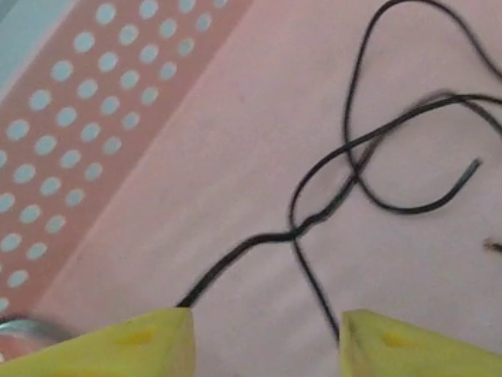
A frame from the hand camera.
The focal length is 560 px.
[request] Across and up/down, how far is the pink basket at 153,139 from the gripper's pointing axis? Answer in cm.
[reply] 5.6 centimeters left, 5.4 centimeters down
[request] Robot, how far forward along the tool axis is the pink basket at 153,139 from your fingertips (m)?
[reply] About 0.178 meters
